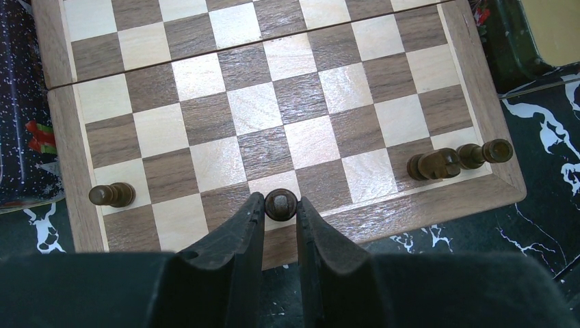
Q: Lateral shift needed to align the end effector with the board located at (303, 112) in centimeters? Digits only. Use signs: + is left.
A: -1.4
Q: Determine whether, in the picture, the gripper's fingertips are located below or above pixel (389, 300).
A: above
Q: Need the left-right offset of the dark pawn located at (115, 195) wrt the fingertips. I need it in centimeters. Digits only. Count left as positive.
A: 9.2
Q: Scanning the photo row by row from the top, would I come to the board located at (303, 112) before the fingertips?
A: yes
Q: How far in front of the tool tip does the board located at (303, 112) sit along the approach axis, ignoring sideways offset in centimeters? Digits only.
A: 6.7
